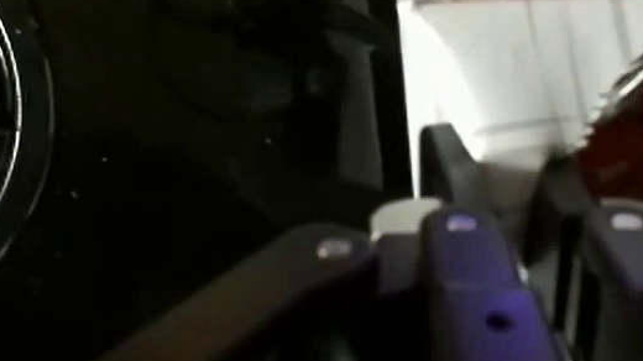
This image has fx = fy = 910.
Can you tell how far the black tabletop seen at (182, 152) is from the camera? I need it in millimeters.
370 mm.
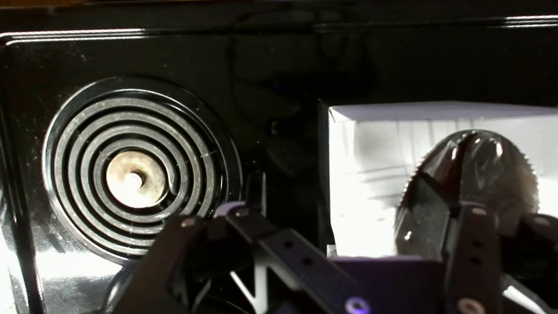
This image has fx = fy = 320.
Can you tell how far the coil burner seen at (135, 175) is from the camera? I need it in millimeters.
290 mm.
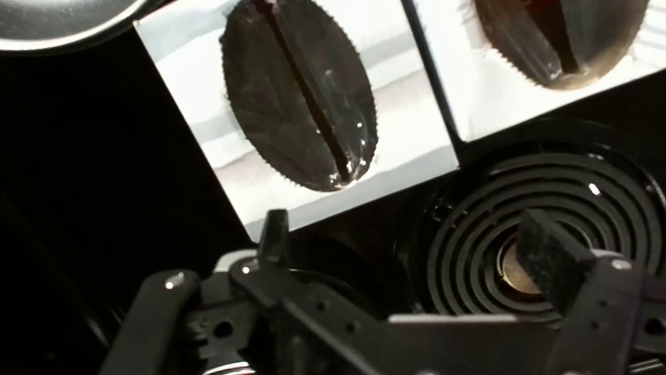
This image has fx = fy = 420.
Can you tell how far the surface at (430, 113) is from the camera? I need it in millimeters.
194 mm.
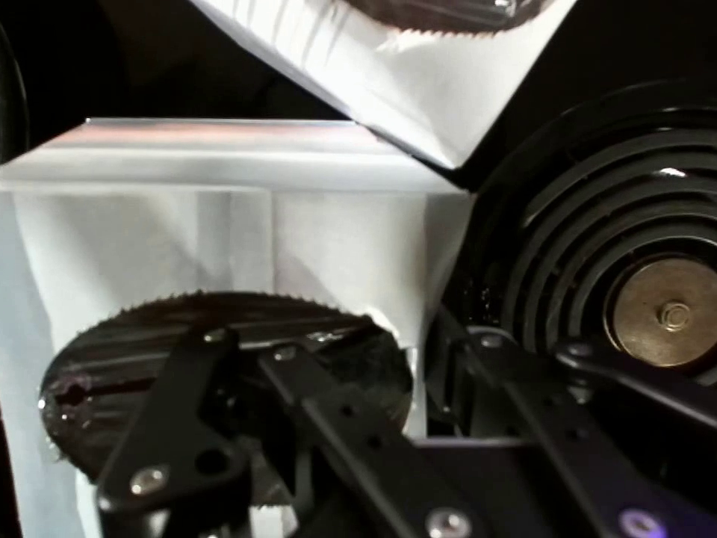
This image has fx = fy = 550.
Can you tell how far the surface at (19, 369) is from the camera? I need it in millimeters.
136 mm.
